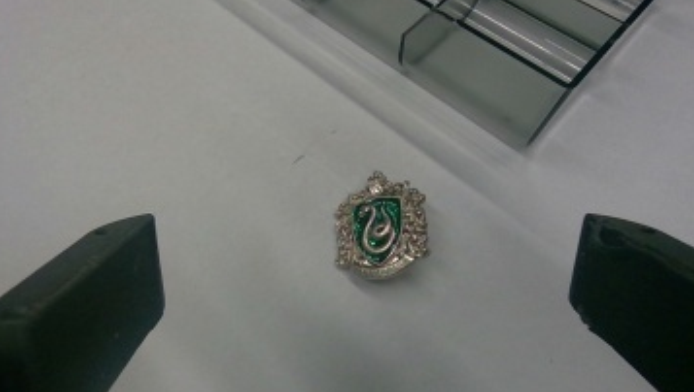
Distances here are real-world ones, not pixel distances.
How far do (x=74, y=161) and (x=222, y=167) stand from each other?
2.48 inches

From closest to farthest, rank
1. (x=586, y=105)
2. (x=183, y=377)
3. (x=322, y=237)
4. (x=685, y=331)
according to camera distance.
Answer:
(x=685, y=331)
(x=183, y=377)
(x=322, y=237)
(x=586, y=105)

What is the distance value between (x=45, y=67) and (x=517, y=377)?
0.24 metres

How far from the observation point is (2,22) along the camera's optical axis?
0.20 meters

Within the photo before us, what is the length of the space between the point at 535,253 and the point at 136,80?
182 mm

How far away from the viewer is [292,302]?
14.5 centimetres

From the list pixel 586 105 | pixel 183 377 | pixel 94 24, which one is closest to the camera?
pixel 183 377

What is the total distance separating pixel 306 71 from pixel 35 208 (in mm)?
125

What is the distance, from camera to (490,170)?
168 mm

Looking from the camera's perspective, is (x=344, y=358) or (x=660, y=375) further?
(x=344, y=358)

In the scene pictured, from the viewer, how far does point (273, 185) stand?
0.542ft

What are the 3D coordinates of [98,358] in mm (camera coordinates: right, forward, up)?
(-40, 65, -26)

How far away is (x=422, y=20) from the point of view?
0.488ft

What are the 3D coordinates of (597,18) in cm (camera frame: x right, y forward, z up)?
(10.7, 18.6, 7.6)

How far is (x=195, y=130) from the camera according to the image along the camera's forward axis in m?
0.18

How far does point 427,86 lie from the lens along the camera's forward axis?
18.3 centimetres

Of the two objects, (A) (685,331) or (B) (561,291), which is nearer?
(A) (685,331)

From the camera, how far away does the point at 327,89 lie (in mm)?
185

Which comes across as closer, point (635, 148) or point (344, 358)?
point (344, 358)

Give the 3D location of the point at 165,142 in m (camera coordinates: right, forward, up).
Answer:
(-0.076, 0.174, 0.022)

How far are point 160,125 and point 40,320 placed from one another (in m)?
0.14

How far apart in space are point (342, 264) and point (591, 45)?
142mm

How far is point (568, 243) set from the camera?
6.10 inches
